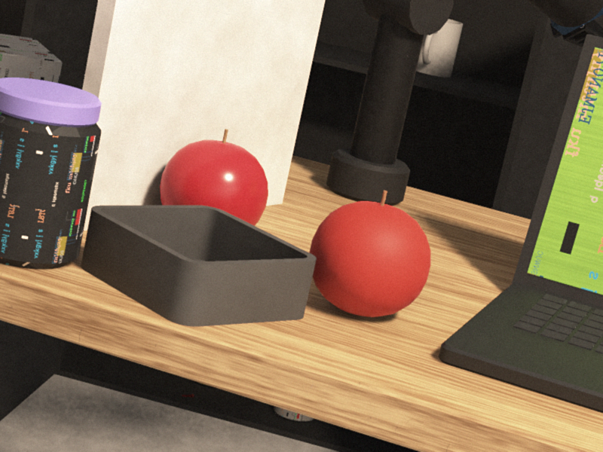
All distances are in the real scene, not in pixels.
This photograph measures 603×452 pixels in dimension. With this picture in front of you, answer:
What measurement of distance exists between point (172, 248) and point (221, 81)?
6.99 inches

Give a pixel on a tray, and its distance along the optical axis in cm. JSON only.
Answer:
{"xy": [191, 280], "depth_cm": 98.0}

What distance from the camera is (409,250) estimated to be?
1.054 meters

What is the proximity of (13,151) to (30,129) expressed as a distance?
18 millimetres

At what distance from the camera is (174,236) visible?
110.6cm

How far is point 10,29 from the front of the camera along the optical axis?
148.43 inches

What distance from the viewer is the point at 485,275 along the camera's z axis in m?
1.264

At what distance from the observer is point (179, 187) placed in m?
1.157

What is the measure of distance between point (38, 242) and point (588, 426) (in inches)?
14.17

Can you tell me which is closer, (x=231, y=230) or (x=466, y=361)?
(x=466, y=361)

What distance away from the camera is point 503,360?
1.013 m

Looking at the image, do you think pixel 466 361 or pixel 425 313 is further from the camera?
pixel 425 313

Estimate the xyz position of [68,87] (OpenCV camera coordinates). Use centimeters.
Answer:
(-15.3, -9.2, 106.3)

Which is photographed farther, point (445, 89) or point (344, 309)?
point (445, 89)

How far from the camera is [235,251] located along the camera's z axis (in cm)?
110.2

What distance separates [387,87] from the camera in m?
1.412

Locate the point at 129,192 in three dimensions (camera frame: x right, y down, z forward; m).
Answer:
(-0.126, -0.024, 1.177)

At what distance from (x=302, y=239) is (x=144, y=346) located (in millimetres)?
288
